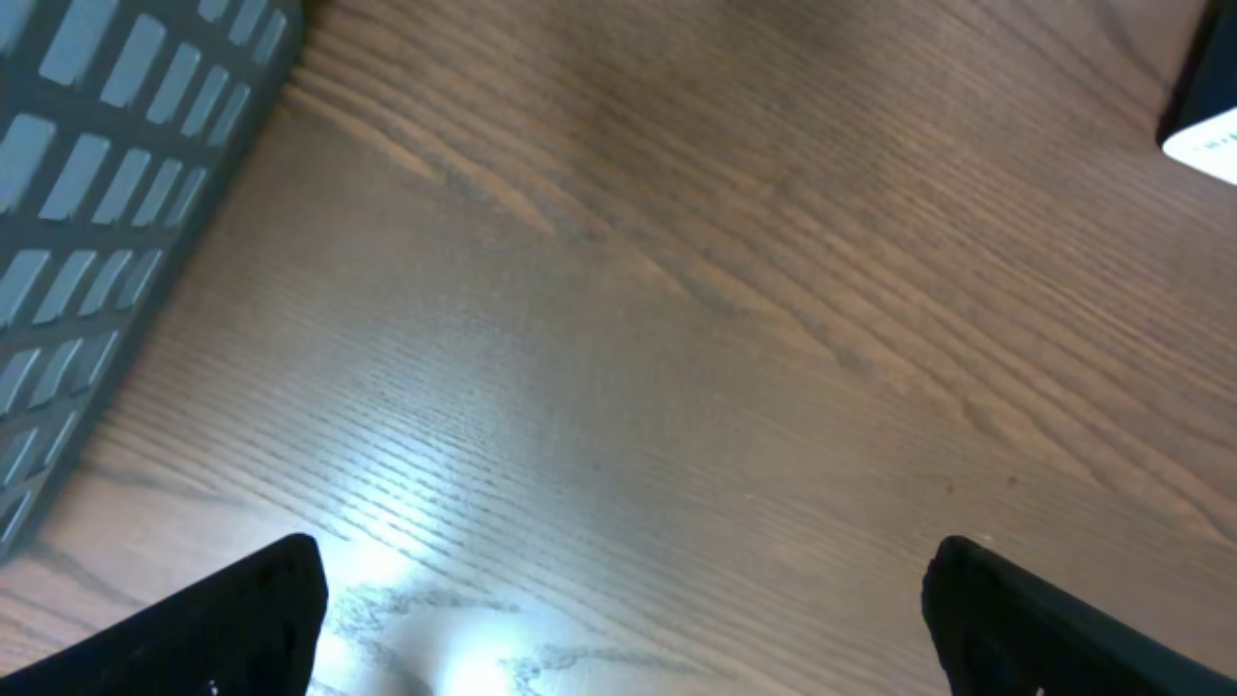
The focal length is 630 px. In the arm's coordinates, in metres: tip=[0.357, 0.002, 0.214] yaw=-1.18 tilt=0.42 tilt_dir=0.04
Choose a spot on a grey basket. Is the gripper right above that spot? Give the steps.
Grey basket: at (140, 78)
Where the gripper would land: (553, 386)
Gap right in the image ~ -0.125 m
Gap up in the image ~ 0.107 m
Image right, in the arm's axes = (cos(yaw), sin(yaw)) = (cos(-1.18), sin(-1.18)) = (0.381, -0.925)
Image up, in the arm's axes = (-sin(yaw), cos(yaw)) = (0.925, 0.381)
Move = gap right * image right + gap up * image up = -0.125 * (0.381, -0.925) + 0.107 * (0.925, 0.381) = (0.051, 0.156) m
New position = tip + move = (0.357, 0.002) + (0.051, 0.156) = (0.408, 0.158) m
Length of the move = sqrt(0.051**2 + 0.156**2) = 0.164 m
Lined up (within 0.02 m)? 0.164 >= 0.02, so no
